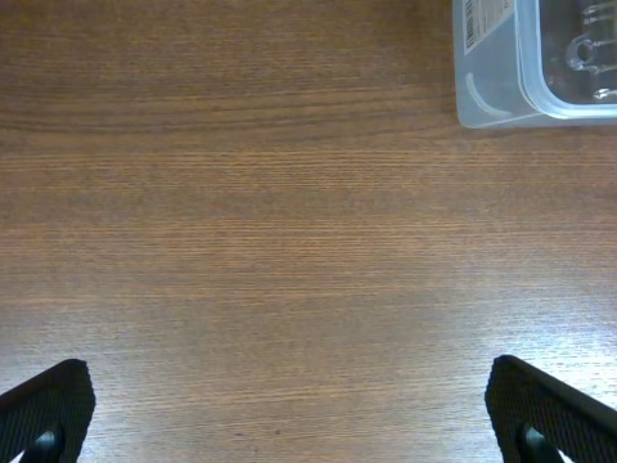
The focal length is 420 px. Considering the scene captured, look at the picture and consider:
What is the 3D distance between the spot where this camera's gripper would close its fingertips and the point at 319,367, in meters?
0.194

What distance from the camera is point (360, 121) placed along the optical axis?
0.891 ft

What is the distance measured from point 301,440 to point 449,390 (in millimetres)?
107

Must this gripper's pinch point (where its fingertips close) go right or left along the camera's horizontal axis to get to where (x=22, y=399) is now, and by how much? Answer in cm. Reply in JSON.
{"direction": "left", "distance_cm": 4.6}

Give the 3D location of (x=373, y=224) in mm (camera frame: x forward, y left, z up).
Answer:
(277, -42, 5)

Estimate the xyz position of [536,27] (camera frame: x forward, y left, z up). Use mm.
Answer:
(178, -96, 86)

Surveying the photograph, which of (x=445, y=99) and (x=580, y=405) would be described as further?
(x=445, y=99)

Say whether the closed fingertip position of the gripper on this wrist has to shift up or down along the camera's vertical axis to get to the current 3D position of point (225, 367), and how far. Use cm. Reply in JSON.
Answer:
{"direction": "down", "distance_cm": 5.6}

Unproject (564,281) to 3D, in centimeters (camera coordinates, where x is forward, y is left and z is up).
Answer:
(28.8, -17.4, -3.4)

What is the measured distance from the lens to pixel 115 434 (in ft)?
0.899

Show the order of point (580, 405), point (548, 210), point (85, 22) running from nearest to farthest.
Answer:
1. point (580, 405)
2. point (85, 22)
3. point (548, 210)

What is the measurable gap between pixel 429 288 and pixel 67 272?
239 millimetres

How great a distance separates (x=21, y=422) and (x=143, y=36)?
9.90 inches

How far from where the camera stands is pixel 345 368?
282 millimetres

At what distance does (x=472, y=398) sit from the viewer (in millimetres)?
289

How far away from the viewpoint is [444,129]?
0.276m

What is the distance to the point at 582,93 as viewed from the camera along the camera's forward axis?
11.04 inches

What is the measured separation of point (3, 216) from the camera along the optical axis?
0.260m

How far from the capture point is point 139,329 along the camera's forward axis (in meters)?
0.271

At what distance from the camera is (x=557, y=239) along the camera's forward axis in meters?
0.286

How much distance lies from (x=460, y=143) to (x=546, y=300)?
122 millimetres

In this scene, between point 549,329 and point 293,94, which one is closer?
point 293,94

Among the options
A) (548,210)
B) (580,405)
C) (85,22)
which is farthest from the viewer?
(548,210)

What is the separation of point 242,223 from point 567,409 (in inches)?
8.68

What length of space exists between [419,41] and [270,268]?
0.575ft

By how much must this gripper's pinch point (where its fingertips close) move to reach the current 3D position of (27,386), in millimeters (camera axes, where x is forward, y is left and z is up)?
(-20, 48, 5)
